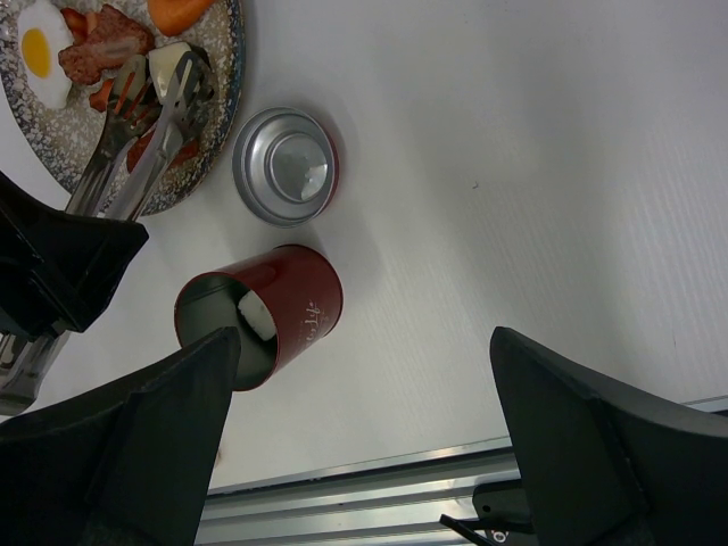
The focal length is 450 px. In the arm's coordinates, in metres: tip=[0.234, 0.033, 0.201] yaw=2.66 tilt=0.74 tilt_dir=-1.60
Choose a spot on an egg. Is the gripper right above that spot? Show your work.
Egg: at (43, 34)
Where the gripper would land: (465, 250)
Error right in the picture ≈ -0.353 m
Error up in the picture ≈ 0.175 m
Picture right, in the arm's axes = (cos(yaw), sin(yaw)) = (cos(2.66), sin(2.66)) = (-0.886, 0.463)
Picture up, in the arm's axes = (-sin(yaw), cos(yaw)) = (-0.463, -0.886)
Move = error right × picture right + error up × picture up = -0.353 × (-0.886, 0.463) + 0.175 × (-0.463, -0.886) = (0.232, -0.318) m
New position = tip + move = (0.234, 0.033) + (0.232, -0.318) = (0.466, -0.285) m
Distance to move = √(0.232² + (-0.318)²) = 0.394 m
Lined up (within 0.02 m)? 0.394 ≥ 0.02, so no
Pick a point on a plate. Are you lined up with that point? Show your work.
Plate: at (64, 135)
Where the gripper would land: (465, 250)
Error right in the picture ≈ -0.381 m
Error up in the picture ≈ 0.096 m
Picture right, in the arm's axes = (cos(yaw), sin(yaw)) = (cos(2.66), sin(2.66)) = (-0.886, 0.463)
Picture up, in the arm's axes = (-sin(yaw), cos(yaw)) = (-0.463, -0.886)
Move = error right × picture right + error up × picture up = -0.381 × (-0.886, 0.463) + 0.096 × (-0.463, -0.886) = (0.293, -0.261) m
New position = tip + move = (0.234, 0.033) + (0.293, -0.261) = (0.527, -0.228) m
Distance to move = √(0.293² + (-0.261)²) = 0.392 m
Lined up (within 0.02 m)? 0.392 ≥ 0.02, so no
